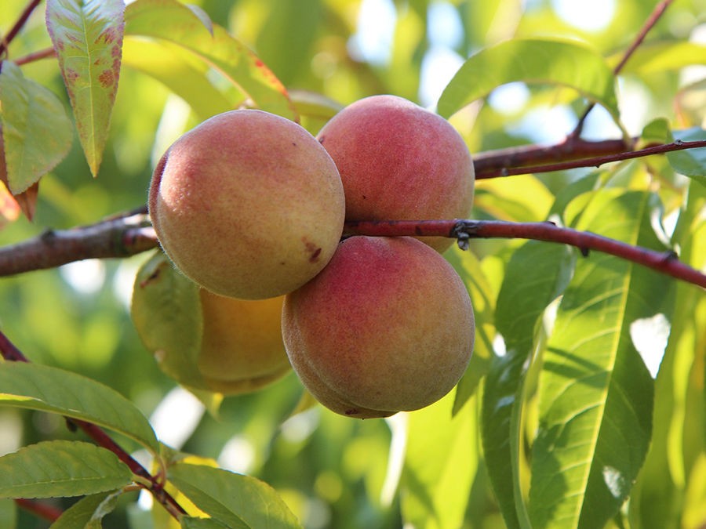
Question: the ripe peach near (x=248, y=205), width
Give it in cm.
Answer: 6.3 cm.

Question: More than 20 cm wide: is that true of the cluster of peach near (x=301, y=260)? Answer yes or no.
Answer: No.

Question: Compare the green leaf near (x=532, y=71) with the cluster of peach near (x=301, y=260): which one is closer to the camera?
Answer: The cluster of peach.

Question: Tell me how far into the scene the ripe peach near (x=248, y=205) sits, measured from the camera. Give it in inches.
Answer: 15.5 in.

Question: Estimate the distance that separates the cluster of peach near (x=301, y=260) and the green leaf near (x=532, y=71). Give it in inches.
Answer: 6.8 in.

